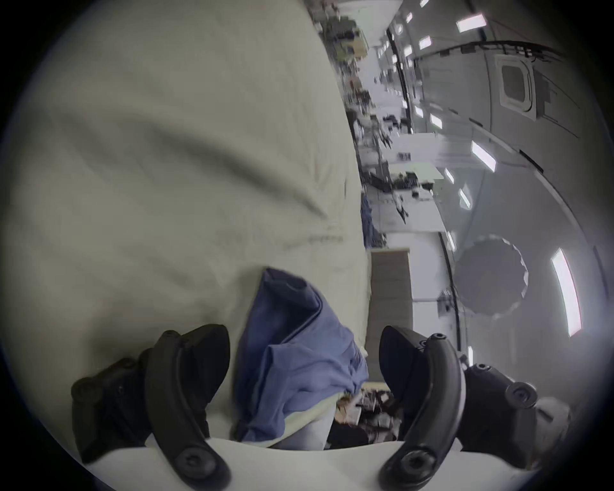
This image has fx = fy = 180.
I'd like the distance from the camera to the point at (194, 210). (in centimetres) Roughly 7.3 cm
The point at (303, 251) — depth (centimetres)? Roughly 19.3 cm
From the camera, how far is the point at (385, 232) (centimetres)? Roughly 307.9 cm
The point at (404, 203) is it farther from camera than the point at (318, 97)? Yep
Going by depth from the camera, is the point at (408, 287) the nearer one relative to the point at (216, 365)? Nope
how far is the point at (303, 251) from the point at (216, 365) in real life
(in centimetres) Roughly 14.0 cm
